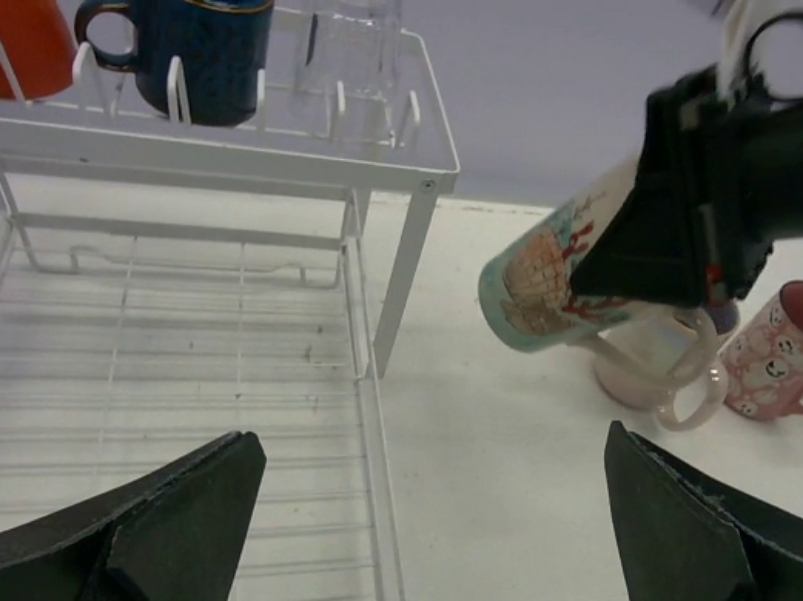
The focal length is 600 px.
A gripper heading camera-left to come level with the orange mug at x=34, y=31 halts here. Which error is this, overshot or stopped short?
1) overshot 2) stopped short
2
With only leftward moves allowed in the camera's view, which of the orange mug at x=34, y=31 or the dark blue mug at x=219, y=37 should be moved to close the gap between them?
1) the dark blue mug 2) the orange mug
1
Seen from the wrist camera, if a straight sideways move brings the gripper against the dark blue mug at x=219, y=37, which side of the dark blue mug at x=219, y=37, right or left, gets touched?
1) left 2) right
2
